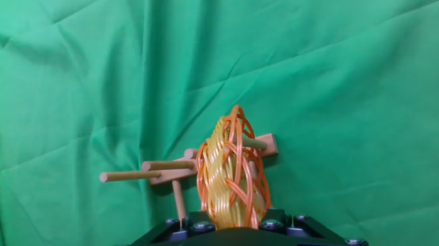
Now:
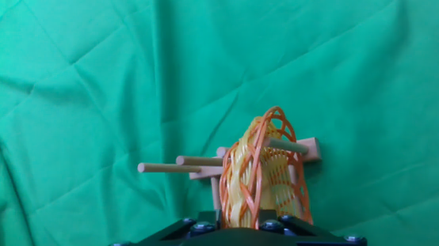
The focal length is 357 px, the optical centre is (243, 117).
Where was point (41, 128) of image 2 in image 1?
[14, 86]
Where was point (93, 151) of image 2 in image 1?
[69, 118]
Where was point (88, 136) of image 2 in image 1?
[65, 102]
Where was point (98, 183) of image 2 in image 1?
[72, 152]
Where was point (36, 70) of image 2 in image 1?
[15, 22]
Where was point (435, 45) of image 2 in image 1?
[426, 69]
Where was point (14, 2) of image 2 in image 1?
out of view
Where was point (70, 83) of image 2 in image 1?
[50, 43]
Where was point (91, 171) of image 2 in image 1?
[65, 138]
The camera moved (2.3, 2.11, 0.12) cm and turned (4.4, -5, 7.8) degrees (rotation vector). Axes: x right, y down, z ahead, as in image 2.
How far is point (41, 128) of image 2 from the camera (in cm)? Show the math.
Match in image 1: (14, 86)
Lens distortion: small
Without the rotation = (14, 86) rotated by (-4.4, 5, -7.8) degrees = (56, 142)
Disparity in x = 56 - 41 = 15 px
Pixels from centre = 56 - 243 = -187 px
Depth = (focal length × move right - pixels from centre × move ahead) / disparity = (357 × 2.3 - (-187) × 0.12) / 15 = (821.1 - (-22.44)) / 15 = 843.54 / 15 = 56.2 cm
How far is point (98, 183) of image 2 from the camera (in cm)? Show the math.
Match in image 1: (72, 152)
Lens distortion: small
Without the rotation = (72, 152) rotated by (-4.4, 5, -7.8) degrees = (115, 198)
Disparity in x = 115 - 98 = 17 px
Pixels from centre = 115 - 243 = -128 px
Depth = (focal length × move right - pixels from centre × move ahead) / disparity = (357 × 2.3 - (-128) × 0.12) / 17 = (821.1 - (-15.36)) / 17 = 836.46 / 17 = 49.2 cm
